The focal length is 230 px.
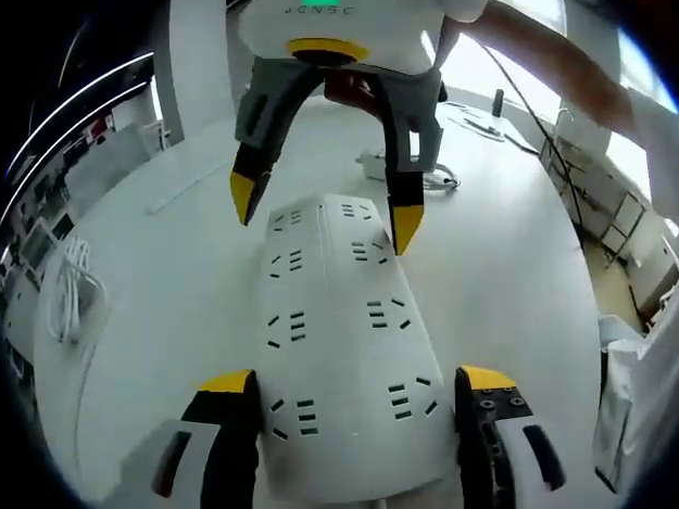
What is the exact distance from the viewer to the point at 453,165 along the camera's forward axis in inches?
12.49

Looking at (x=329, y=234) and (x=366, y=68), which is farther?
(x=329, y=234)

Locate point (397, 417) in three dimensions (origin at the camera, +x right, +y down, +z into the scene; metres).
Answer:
(0.022, 0.064, 0.072)

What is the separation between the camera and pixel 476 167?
12.54 inches

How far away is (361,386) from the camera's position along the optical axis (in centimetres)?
8.2

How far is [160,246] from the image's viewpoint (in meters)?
0.212

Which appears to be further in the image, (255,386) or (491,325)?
(491,325)

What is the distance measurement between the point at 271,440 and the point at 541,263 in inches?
10.36

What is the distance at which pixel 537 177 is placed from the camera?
12.85 inches

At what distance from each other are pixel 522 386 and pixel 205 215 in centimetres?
34.5

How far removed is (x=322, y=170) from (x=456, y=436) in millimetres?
312

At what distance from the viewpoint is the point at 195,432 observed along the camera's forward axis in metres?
0.049

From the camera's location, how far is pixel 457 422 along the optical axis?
0.070 m

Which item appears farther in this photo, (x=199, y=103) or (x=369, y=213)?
(x=199, y=103)

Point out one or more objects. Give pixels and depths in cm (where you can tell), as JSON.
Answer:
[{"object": "small white charger", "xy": [374, 164], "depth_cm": 25.8}, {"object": "white desk", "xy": [189, 256], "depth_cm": 19.5}, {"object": "coiled white cable", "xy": [70, 289]}, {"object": "wide white power strip", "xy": [341, 343], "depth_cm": 9.9}]

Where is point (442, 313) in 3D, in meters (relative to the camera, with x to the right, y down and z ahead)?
(0.070, 0.039, 0.141)

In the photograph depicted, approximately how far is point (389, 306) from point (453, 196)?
7.64 inches

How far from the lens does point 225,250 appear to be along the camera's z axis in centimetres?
19.7
